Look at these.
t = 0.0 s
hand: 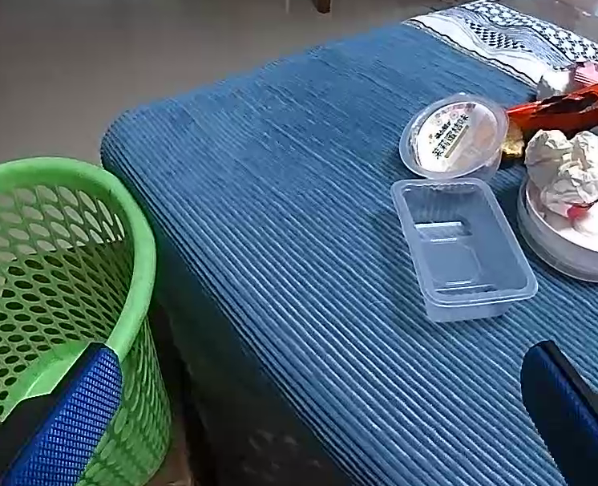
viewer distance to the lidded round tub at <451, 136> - 29.8 centimeters
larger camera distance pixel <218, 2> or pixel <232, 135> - Pixel <218, 2>
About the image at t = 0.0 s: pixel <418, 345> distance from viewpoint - 23.0 centimeters
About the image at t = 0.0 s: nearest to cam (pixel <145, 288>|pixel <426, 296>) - Pixel <426, 296>
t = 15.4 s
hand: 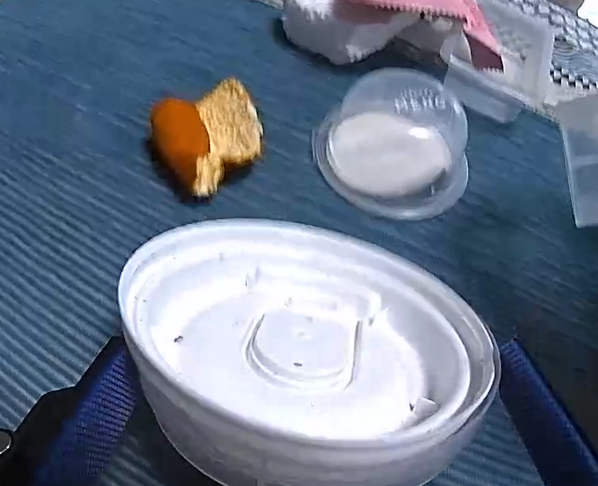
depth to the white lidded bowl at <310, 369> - 10.7 centimeters
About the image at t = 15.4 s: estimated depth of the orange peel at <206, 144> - 18.5 centimeters
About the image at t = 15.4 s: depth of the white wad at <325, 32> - 23.9 centimeters
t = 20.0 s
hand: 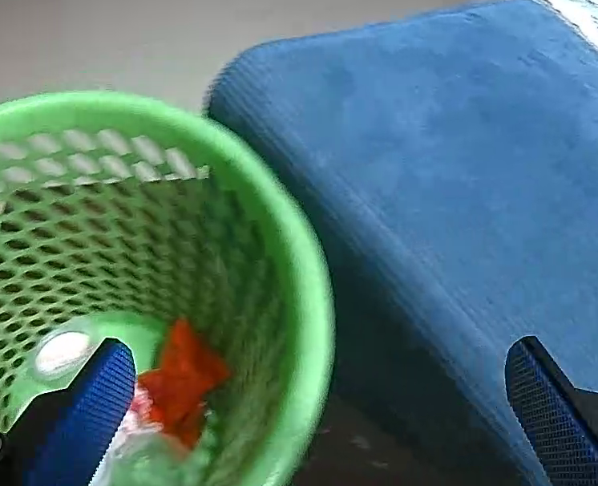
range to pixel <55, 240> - 33.2 centimeters
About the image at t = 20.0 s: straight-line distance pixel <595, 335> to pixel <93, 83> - 133.8 centimeters
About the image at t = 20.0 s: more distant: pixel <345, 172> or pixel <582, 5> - Pixel <582, 5>
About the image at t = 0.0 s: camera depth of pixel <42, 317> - 46.6 centimeters
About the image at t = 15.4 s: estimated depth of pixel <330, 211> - 19.5 centimeters
